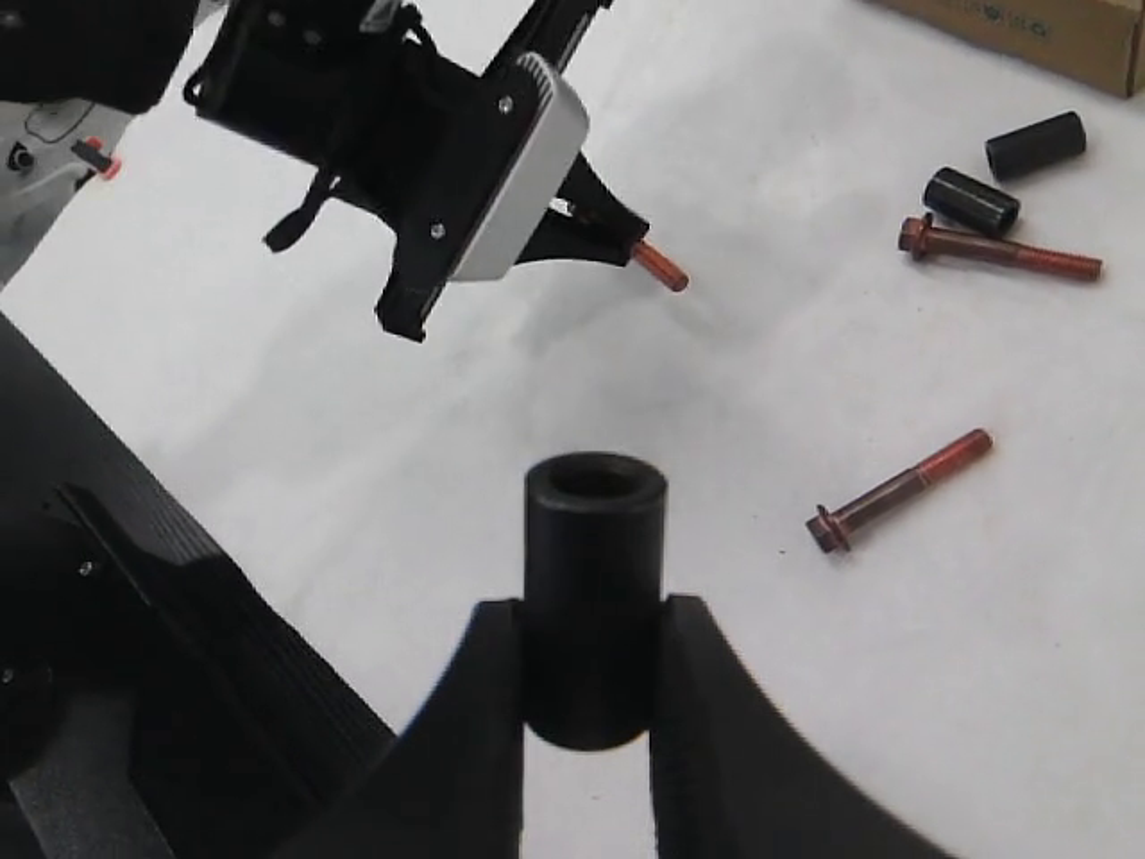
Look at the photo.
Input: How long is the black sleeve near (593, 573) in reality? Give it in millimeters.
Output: 37 millimeters
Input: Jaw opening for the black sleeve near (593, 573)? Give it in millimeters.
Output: 17 millimeters
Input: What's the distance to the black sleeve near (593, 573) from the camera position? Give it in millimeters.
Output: 104 millimeters
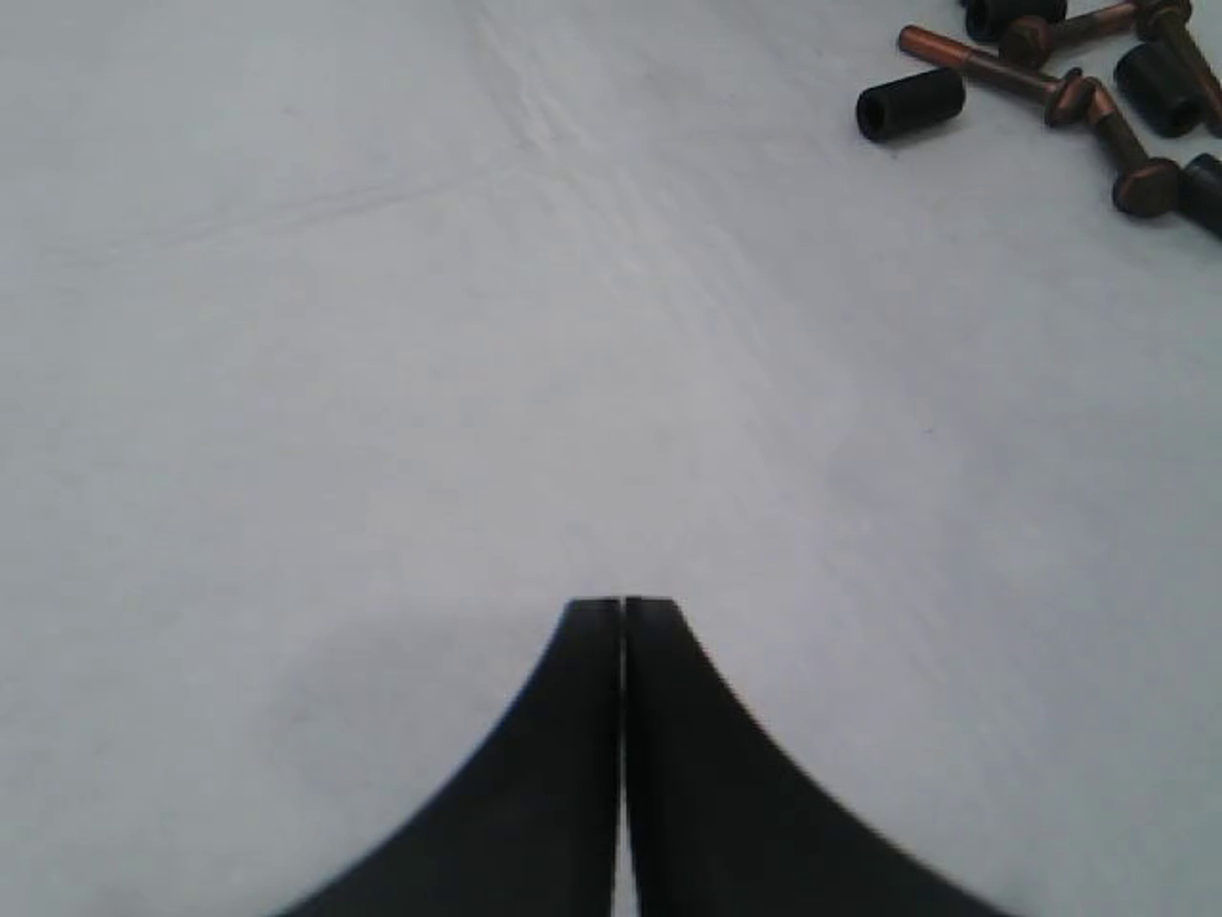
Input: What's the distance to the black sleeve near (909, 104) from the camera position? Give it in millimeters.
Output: 330 millimeters
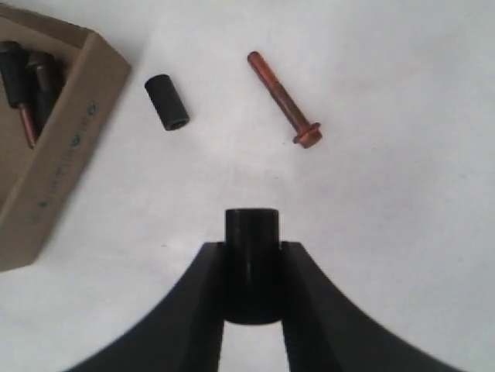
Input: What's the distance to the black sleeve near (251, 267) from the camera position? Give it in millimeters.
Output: 107 millimeters
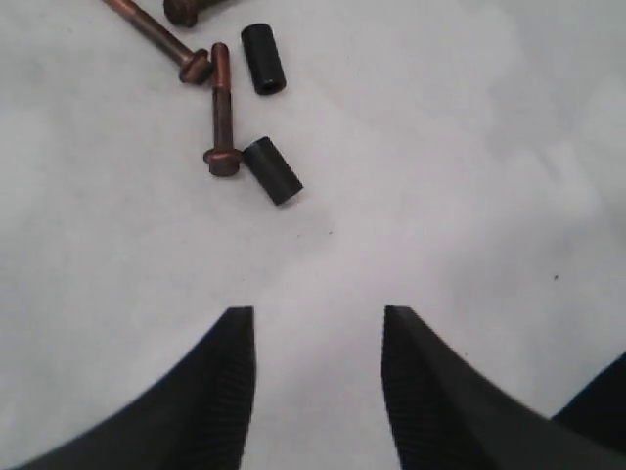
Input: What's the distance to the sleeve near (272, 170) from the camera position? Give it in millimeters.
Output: 257 millimeters
